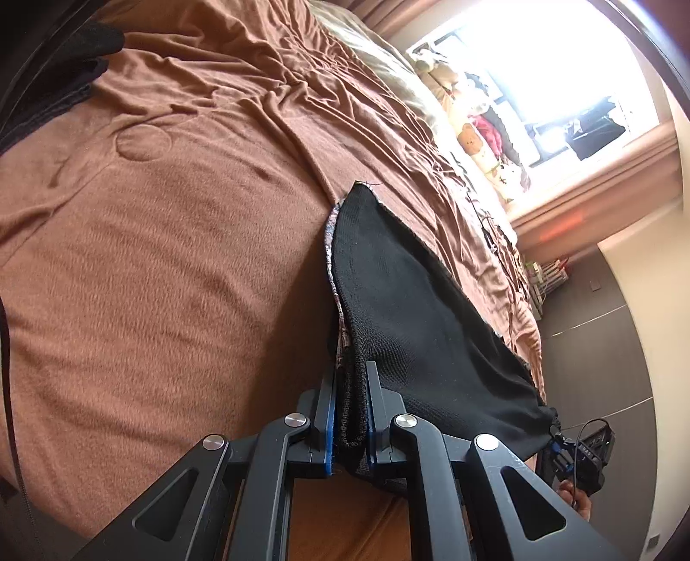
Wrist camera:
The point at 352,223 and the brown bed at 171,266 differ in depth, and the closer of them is the brown bed at 171,266.
